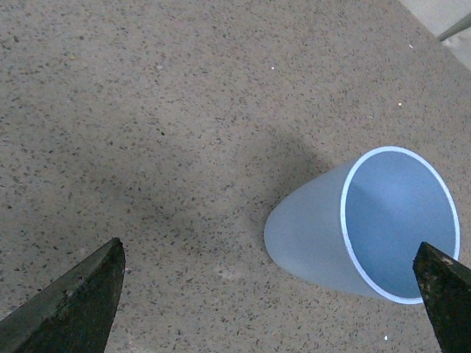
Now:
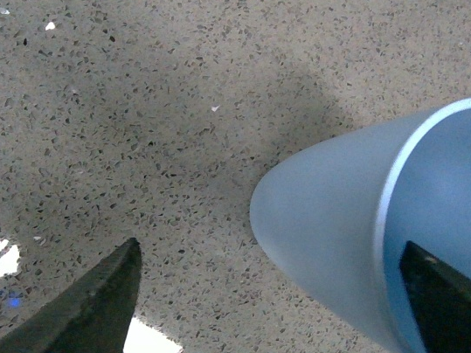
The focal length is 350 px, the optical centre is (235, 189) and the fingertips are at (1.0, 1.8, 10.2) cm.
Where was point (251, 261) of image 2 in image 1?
[269, 276]
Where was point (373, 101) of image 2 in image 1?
[342, 153]
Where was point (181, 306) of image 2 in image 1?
[224, 311]
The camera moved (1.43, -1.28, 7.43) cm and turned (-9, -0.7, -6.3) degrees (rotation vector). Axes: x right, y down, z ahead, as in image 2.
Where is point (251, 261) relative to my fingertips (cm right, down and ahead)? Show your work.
Match in image 1: (269, 276)
Lens distortion: small
Corrected for the turn = (269, 276) rotated by (9, 0.7, 6.3) degrees = (266, 223)
Parallax in y = 223 − 261 = -38 px
Pixels from centre = 223 − 189 = 34 px
Depth = (focal length × move down − pixels from centre × move ahead) / parallax = (350 × (-1.28) − 34 × 7.43) / (-38) = (-448 − 252.62) / (-38) = -700.62 / (-38) = 18.4 cm
Right of the camera = (x − centre x) × depth / focal length = (251 − 235) × 18.4 / 350 = 0.8 cm
Down from the camera = (y − centre y) × depth / focal length = (261 − 189) × 18.4 / 350 = 3.8 cm
Offset = (right, down, depth) − fingertips = (0.8, 3.8, 18.4) − (1.0, 1.8, 10.2) = (-0.2, 2.0, 8.2) cm
Between the fingers? no
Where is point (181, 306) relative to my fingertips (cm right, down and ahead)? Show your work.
Match in image 1: (224, 311)
Lens distortion: small
Corrected for the turn = (224, 311) rotated by (9, 0.7, 6.3) degrees = (219, 251)
Parallax in y = 251 − 306 = -55 px
Pixels from centre = 251 − 189 = 62 px
Depth = (focal length × move down − pixels from centre × move ahead) / parallax = (350 × (-1.28) − 62 × 7.43) / (-55) = (-448 − 460.66) / (-55) = -908.66 / (-55) = 16.5 cm
Right of the camera = (x − centre x) × depth / focal length = (181 − 235) × 16.5 / 350 = -2.5 cm
Down from the camera = (y − centre y) × depth / focal length = (306 − 189) × 16.5 / 350 = 5.5 cm
Offset = (right, down, depth) − fingertips = (-2.5, 5.5, 16.5) − (1.0, 1.8, 10.2) = (-3.5, 3.7, 6.3) cm
Between the fingers? no
